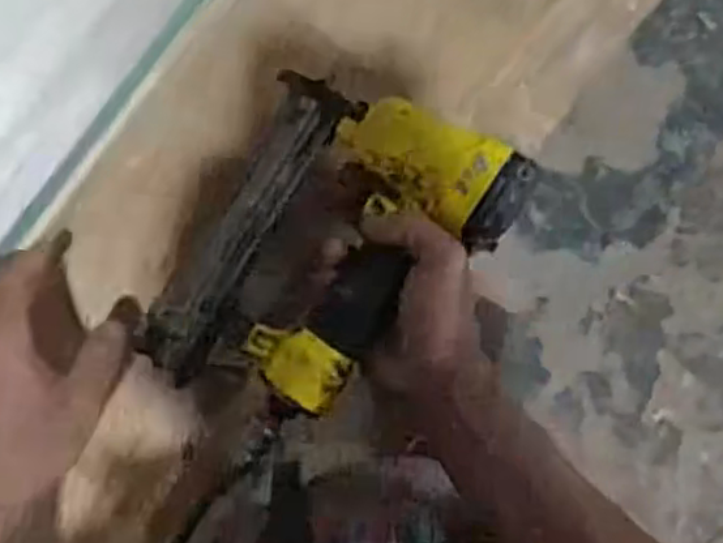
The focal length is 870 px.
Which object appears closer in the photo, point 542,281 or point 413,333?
point 413,333

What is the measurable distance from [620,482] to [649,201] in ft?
1.518

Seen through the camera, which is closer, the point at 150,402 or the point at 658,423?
the point at 150,402

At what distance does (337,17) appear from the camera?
623 millimetres

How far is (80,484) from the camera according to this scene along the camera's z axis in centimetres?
61.1

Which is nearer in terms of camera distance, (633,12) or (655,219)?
(633,12)

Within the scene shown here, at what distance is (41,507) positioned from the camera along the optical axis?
0.605m

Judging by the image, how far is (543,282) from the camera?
1.436m

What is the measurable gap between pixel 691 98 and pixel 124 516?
47.59 inches

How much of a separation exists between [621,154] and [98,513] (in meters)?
1.110

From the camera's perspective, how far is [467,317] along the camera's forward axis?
50.4cm

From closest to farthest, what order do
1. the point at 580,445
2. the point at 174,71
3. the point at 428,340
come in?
the point at 428,340
the point at 174,71
the point at 580,445

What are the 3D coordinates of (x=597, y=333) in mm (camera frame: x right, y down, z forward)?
(386, 102, 1434)

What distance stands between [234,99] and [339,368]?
0.710 feet

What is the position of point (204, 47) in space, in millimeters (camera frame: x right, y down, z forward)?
(-108, -154, 602)

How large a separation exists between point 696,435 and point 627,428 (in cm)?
11.9

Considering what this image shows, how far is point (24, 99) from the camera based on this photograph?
1.993 ft

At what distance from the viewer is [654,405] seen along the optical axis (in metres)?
1.415

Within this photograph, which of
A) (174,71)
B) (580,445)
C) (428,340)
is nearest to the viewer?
(428,340)

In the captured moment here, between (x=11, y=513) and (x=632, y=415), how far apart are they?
1.152 m

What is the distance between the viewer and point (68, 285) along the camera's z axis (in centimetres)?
61.3

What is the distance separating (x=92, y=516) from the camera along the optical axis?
612mm

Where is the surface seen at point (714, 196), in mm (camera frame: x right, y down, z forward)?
(595, -127, 1472)
